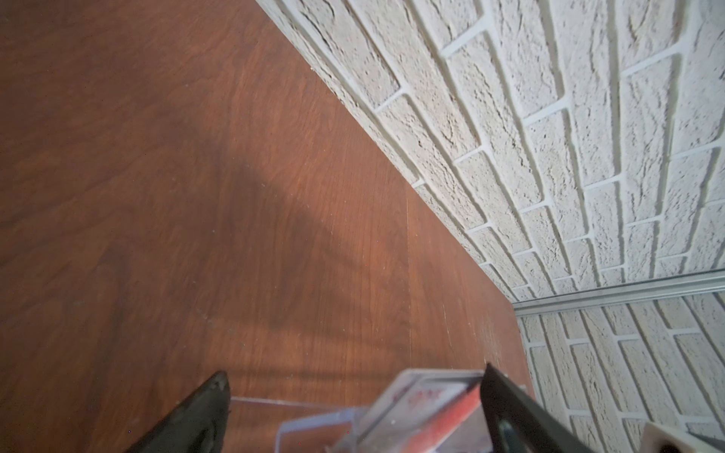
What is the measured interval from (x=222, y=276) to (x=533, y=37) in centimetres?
34.7

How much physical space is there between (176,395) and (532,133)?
17.03 inches

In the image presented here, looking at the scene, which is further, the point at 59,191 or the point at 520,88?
the point at 520,88

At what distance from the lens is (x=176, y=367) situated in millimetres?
116

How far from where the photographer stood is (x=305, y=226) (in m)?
0.204

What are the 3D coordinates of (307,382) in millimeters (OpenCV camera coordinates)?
(-31, 89, 165)

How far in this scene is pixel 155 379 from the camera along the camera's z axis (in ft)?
0.359

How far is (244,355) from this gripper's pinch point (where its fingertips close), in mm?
77

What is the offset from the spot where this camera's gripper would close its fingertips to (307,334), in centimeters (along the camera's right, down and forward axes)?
(-3.3, 1.2, 8.1)

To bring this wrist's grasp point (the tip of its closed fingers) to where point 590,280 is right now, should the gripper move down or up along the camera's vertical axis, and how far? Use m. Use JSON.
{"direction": "down", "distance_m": 0.051}

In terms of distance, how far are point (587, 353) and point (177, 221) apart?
0.894 metres

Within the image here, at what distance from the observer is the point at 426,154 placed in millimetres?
372

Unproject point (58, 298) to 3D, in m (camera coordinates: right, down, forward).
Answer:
(-0.112, 0.022, 0.095)

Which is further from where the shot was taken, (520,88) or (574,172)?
(574,172)

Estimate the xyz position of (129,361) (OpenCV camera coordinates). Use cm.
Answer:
(-9.4, 4.8, 10.5)

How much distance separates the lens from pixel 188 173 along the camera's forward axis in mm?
145

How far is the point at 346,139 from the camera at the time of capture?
0.293 meters

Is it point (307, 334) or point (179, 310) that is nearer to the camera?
point (179, 310)

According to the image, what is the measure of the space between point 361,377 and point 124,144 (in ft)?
0.675

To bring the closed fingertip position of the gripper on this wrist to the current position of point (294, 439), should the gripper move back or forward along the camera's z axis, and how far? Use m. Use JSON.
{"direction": "forward", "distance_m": 0.053}

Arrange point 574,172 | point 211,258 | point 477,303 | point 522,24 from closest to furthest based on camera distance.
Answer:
point 211,258 → point 522,24 → point 574,172 → point 477,303

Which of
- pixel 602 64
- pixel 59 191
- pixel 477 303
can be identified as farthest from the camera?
pixel 477 303

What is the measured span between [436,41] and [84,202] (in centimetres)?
30.8

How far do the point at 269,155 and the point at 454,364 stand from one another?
32.8cm

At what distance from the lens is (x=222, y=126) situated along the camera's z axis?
6.73 inches

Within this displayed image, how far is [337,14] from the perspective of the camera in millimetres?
249

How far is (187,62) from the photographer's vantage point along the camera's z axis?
165 millimetres
